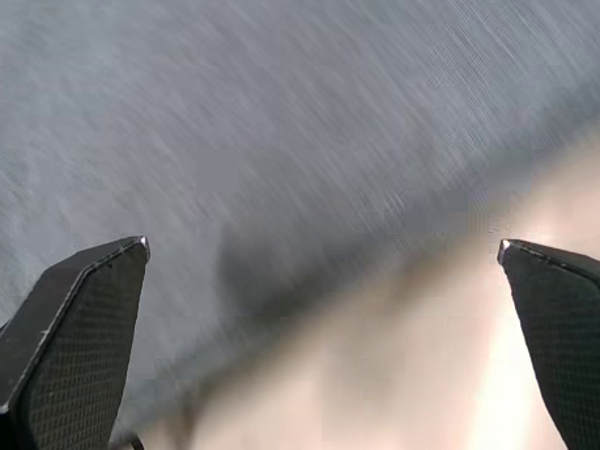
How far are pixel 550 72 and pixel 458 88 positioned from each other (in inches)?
0.82

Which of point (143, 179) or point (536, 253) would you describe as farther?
point (143, 179)

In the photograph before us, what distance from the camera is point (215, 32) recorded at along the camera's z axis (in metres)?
0.137

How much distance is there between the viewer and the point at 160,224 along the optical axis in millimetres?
138

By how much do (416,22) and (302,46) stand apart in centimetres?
2.8

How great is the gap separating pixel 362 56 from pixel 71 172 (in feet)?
0.292

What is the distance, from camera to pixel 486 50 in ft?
0.393

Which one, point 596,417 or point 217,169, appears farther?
point 217,169

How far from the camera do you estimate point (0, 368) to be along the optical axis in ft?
0.198

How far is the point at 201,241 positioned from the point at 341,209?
0.038m

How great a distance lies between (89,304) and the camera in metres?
0.073

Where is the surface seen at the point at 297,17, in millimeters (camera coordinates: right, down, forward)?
(-1, -52, 129)

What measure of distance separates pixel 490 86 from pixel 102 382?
10.2 centimetres

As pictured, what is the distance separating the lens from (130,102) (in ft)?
0.468

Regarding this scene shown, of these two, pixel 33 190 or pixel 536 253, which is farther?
pixel 33 190

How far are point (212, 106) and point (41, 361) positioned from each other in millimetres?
88

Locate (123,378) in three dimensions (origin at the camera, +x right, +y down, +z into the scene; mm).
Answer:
(-31, 27, 88)

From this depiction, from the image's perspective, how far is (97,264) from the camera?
79 millimetres

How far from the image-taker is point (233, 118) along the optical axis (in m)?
0.132

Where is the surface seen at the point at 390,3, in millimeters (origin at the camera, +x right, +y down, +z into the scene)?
(22, -54, 124)

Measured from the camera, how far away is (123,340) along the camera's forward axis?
89 millimetres
